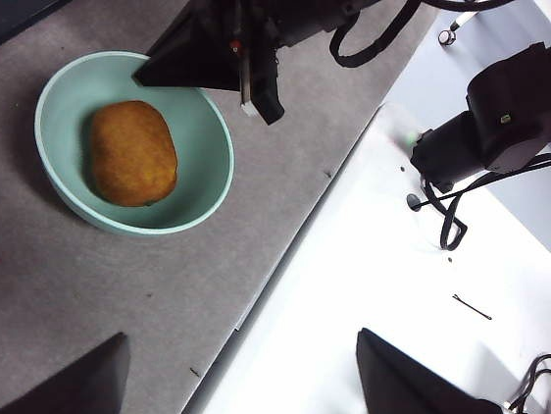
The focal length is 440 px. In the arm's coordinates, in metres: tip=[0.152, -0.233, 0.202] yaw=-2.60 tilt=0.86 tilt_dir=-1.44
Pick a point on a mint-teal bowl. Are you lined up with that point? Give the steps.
Mint-teal bowl: at (96, 80)
Spot straight below the gripper: (121, 392)
Gap right in the image ≈ -0.045 m
Gap up in the image ≈ 0.183 m
Image right, in the arm's axes = (cos(yaw), sin(yaw)) = (cos(-2.60), sin(-2.60)) = (-0.857, -0.516)
Image up, in the arm's axes = (-sin(yaw), cos(yaw)) = (0.516, -0.857)
Move = gap right * image right + gap up * image up = -0.045 * (-0.857, -0.516) + 0.183 * (0.516, -0.857) = (0.133, -0.134) m
Target = tip + move = (0.152, -0.233) + (0.133, -0.134) = (0.285, -0.367) m
Length of the move = sqrt(0.133^2 + (-0.134)^2) = 0.189 m
Lined up (within 0.02 m)? 0.189 >= 0.02, so no
